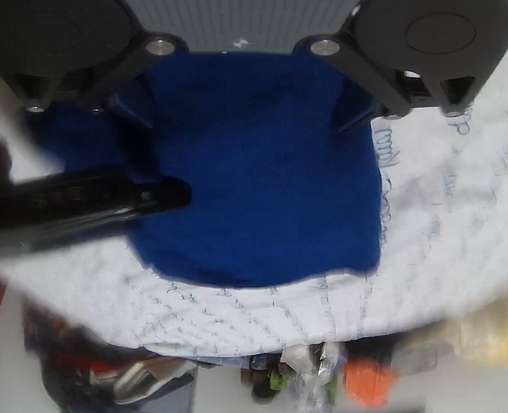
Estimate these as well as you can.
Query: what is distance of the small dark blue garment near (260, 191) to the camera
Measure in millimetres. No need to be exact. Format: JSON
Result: {"value_mm": 171}
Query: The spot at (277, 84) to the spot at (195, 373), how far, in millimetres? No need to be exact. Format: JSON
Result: {"value_mm": 2635}
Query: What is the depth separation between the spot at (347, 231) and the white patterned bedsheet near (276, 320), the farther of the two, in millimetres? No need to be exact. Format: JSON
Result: {"value_mm": 288}
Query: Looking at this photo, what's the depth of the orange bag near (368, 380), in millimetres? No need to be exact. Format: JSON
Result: {"value_mm": 1193}
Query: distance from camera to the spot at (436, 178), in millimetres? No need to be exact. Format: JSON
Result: {"value_mm": 195}
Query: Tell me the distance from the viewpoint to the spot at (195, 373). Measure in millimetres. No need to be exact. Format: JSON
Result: {"value_mm": 2173}
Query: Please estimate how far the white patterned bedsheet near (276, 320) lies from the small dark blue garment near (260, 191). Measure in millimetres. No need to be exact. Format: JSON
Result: {"value_mm": 393}
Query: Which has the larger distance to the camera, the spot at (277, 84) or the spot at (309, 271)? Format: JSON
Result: {"value": "spot at (309, 271)"}
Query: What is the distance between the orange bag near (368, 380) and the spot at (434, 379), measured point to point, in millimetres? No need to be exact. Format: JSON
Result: {"value_mm": 911}
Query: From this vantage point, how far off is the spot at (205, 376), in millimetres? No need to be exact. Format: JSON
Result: {"value_mm": 2297}
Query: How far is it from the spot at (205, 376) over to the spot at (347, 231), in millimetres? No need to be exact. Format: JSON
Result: {"value_mm": 2681}
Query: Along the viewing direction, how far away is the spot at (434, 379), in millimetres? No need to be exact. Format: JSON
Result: {"value_mm": 1491}
